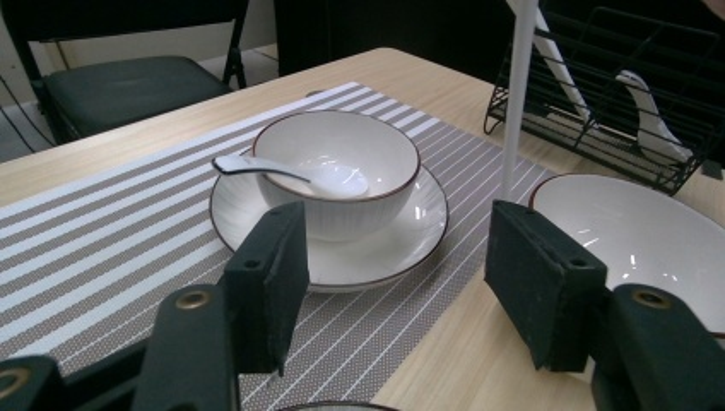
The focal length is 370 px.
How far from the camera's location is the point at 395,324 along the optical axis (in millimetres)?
244

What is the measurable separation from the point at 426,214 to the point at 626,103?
0.25 m

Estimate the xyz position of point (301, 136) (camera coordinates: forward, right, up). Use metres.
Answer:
(0.294, -0.049, 0.055)

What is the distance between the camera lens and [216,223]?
0.25 meters

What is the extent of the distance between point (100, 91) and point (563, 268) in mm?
1103

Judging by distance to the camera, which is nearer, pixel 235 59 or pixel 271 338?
pixel 271 338

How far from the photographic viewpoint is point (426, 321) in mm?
249

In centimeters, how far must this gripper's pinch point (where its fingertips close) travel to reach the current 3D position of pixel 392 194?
11.5

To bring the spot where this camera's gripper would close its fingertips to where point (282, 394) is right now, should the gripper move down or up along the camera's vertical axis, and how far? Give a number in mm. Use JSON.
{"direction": "down", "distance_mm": 97}

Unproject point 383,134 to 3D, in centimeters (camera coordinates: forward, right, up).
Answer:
(29.6, 1.6, 5.6)

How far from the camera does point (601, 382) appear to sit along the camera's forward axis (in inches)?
2.59

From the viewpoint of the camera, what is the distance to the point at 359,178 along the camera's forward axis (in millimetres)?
303

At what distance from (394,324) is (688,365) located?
0.20 meters

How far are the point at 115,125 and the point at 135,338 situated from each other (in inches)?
29.73

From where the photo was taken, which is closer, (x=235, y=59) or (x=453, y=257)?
(x=453, y=257)

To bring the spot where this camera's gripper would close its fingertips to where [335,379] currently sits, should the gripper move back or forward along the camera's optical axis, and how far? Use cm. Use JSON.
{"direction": "forward", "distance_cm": 9.9}

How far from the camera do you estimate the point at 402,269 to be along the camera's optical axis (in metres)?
0.24

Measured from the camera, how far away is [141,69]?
1.01m

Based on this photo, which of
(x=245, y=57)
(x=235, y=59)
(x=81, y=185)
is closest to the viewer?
(x=81, y=185)

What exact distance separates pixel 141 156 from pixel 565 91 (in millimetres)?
455

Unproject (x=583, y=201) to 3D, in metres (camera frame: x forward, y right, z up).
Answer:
(0.240, 0.143, 0.003)

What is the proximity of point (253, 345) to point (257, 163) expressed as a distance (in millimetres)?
167

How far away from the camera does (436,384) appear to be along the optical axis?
21.7 cm

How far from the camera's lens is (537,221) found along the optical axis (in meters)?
0.09

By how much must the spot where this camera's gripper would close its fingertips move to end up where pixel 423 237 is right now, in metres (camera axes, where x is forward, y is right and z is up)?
(0.171, 0.036, -0.017)

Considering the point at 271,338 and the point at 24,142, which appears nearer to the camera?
the point at 271,338

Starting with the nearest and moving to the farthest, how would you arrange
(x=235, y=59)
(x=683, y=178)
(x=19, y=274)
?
(x=19, y=274) < (x=683, y=178) < (x=235, y=59)
